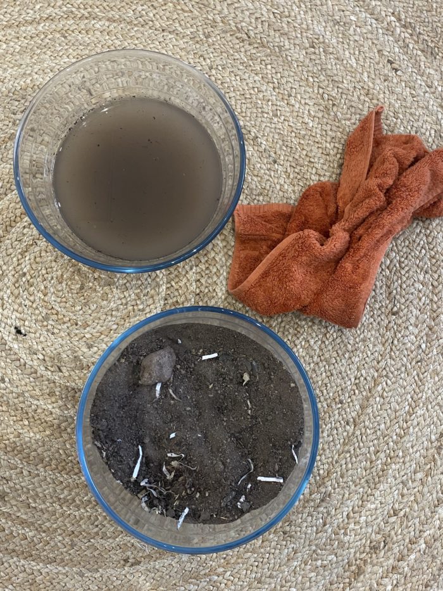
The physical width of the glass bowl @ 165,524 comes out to 0.212 m.
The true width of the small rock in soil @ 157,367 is 0.027 m.
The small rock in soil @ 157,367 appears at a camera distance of 0.666 m.
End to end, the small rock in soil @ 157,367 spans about 0.040 m.
